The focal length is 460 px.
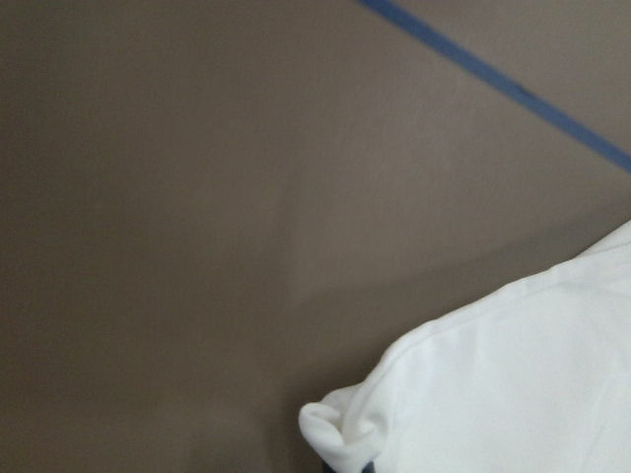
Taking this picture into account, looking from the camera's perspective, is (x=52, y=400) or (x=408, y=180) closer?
(x=52, y=400)

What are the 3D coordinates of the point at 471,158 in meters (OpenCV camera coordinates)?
(0.078, -0.041, 0.230)

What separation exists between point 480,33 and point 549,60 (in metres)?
0.045

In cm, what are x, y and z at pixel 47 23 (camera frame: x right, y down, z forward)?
(-10.3, -8.3, 17.5)

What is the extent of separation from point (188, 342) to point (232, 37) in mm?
129

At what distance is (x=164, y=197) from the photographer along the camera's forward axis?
183 mm

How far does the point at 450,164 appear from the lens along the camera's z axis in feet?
0.740

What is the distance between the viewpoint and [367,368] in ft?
0.662

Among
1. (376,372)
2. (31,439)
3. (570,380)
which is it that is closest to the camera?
(31,439)

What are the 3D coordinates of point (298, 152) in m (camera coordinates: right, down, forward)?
(-0.008, -0.038, 0.202)

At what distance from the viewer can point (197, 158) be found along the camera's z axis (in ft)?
0.617

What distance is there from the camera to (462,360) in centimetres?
21.5

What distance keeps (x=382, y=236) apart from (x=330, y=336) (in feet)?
0.167

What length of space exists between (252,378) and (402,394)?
6.7 cm

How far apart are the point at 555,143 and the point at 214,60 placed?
0.594 ft

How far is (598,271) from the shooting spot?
0.245 m

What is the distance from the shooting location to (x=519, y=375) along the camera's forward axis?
0.223 metres

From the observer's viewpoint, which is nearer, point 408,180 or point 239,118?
point 239,118

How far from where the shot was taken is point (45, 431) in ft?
0.538

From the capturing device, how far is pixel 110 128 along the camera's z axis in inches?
7.05

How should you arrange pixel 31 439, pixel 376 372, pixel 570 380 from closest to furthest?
pixel 31 439, pixel 376 372, pixel 570 380

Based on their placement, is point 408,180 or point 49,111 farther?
point 408,180

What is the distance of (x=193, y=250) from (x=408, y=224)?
0.323 ft
